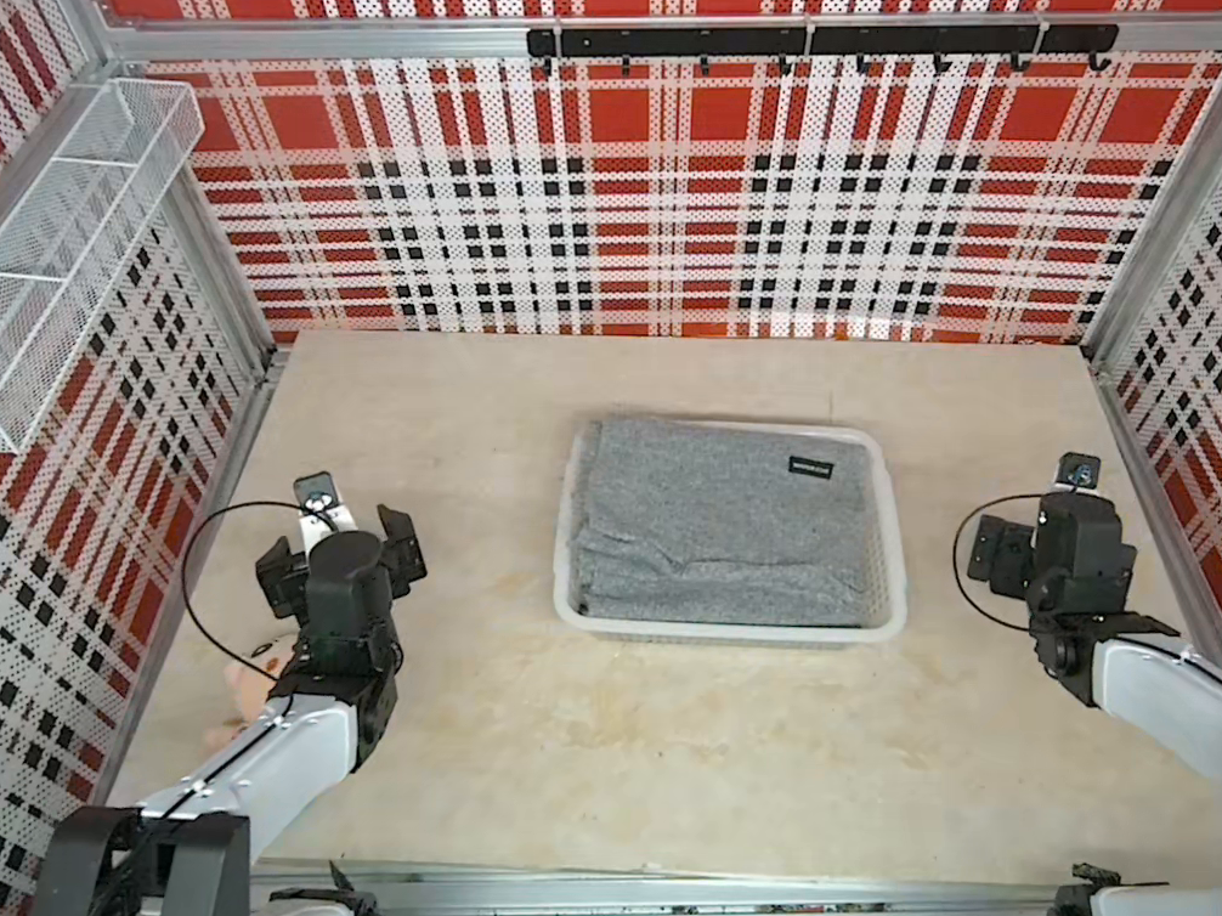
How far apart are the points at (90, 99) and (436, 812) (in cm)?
77.3
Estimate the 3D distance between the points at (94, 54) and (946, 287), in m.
1.038
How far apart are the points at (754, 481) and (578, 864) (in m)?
0.414
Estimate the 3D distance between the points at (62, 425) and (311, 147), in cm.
41.2
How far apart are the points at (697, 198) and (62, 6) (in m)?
0.692
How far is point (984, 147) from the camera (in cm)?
104.8
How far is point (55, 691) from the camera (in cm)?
85.4
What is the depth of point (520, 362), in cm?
121.7
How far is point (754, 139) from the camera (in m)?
1.045
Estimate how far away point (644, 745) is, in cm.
88.9
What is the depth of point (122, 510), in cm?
96.4
